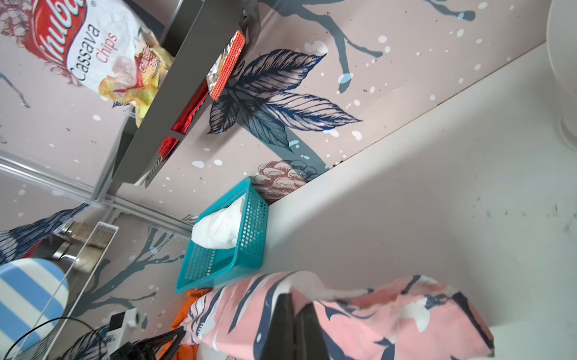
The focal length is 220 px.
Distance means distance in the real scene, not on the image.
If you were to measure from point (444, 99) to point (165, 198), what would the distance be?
825mm

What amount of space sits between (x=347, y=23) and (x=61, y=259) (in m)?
0.831

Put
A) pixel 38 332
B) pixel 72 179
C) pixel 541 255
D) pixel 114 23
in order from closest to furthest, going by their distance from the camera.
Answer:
pixel 541 255, pixel 114 23, pixel 38 332, pixel 72 179

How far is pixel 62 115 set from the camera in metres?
0.520

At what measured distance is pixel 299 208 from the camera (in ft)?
1.930

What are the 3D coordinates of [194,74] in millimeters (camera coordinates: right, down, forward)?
(-109, -115, 260)

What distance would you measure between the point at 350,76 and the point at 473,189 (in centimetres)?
28.2

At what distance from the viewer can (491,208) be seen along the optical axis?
293 millimetres

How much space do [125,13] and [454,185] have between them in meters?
0.508

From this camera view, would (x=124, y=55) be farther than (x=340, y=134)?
No

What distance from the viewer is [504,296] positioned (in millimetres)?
249

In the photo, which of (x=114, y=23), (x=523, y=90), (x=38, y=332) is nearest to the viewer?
(x=114, y=23)

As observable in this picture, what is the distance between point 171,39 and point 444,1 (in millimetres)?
421

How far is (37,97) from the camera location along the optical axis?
1.599 ft

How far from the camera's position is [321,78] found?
1.482 feet

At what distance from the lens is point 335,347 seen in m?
0.081

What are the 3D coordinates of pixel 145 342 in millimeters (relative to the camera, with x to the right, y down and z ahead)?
(-255, 271, 403)

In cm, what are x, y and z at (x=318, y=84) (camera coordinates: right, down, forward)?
(6.3, -18.5, 45.9)

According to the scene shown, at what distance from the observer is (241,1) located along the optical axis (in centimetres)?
21.9

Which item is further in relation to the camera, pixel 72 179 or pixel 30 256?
pixel 72 179

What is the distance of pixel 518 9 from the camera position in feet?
1.080

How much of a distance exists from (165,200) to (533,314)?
34.30 inches

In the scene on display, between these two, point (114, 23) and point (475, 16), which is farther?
point (475, 16)
